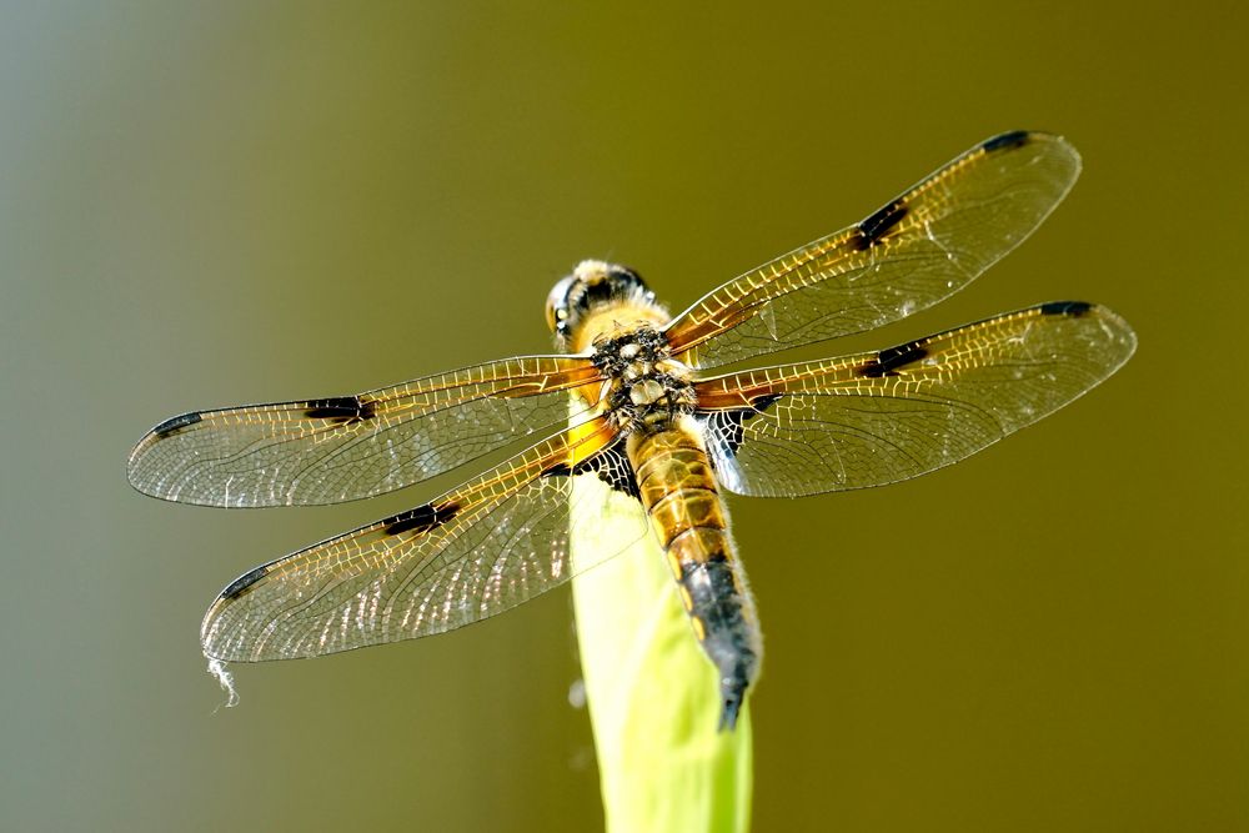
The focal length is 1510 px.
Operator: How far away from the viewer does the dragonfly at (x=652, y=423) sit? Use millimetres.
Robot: 113 millimetres
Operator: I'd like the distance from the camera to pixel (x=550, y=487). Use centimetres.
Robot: 11.3 centimetres
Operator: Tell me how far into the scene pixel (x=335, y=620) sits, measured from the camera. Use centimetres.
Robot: 10.7 centimetres
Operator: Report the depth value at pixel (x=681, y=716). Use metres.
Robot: 0.093 metres
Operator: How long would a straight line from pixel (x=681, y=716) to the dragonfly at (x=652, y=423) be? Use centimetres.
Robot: 2.7 centimetres
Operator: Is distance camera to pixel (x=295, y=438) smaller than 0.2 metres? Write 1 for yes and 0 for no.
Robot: 1
